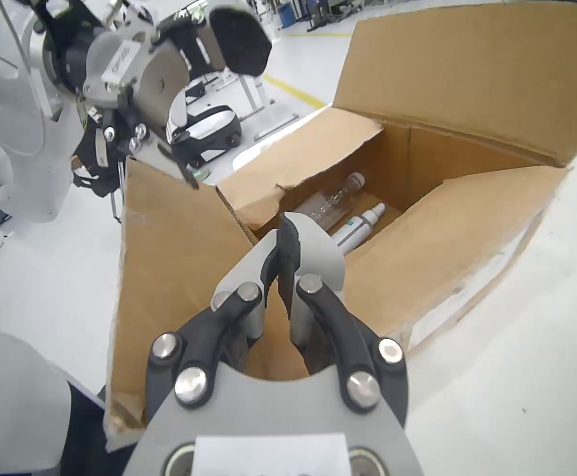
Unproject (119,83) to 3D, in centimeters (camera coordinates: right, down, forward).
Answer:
(-11.7, -10.7, 14.7)

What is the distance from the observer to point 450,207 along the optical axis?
0.213m

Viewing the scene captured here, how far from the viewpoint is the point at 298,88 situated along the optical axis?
2.576 meters

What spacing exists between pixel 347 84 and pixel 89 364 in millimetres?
1744

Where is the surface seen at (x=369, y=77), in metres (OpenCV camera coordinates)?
(0.120, -0.237, 0.329)

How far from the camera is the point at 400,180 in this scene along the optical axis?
1.162ft

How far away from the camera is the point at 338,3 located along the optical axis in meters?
3.944

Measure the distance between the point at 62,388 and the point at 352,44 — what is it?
2.459ft

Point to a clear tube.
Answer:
(330, 199)

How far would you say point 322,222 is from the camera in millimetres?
407

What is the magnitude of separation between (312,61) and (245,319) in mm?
3861

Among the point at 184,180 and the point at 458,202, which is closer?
the point at 184,180

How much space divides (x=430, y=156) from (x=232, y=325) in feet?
1.030

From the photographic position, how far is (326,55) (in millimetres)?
2985

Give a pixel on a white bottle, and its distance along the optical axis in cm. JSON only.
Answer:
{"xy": [355, 228], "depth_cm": 36.4}

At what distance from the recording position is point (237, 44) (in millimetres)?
162

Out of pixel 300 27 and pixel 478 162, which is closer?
pixel 478 162

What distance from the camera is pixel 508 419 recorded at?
202 millimetres

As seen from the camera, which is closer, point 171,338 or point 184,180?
point 171,338
